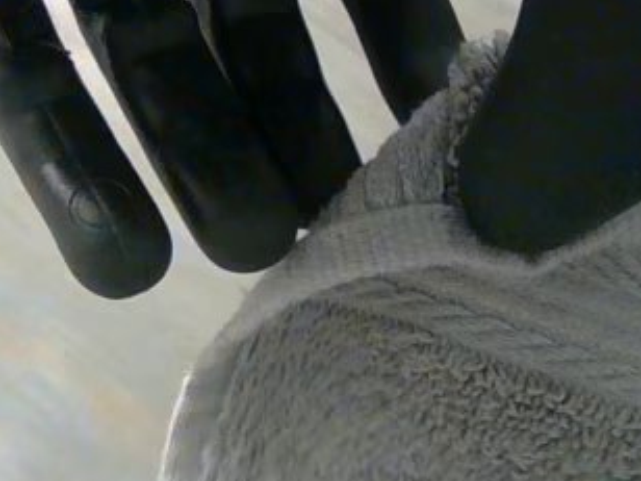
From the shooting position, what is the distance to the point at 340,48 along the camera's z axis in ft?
1.901

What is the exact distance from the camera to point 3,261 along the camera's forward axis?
1.851ft

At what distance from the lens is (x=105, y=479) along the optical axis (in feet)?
1.737

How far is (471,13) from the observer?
0.577 metres

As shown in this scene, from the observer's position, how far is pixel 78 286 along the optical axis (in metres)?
0.556
